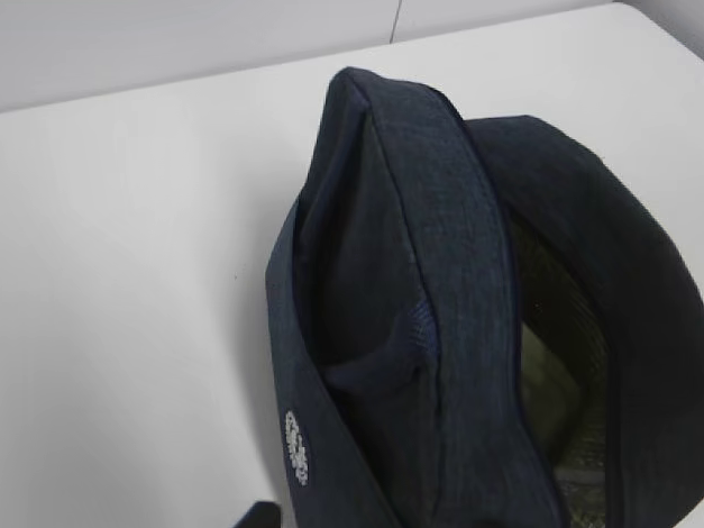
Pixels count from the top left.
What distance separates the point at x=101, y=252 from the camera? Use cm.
About 39.2 cm.
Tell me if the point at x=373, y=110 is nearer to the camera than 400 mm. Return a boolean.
True
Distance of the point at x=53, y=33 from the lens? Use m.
It's about 0.400 m away.
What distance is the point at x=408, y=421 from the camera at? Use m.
Roughly 0.215 m.
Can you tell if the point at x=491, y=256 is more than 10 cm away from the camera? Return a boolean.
True
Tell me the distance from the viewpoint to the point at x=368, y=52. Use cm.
The camera is 59.0 cm from the point at x=368, y=52.
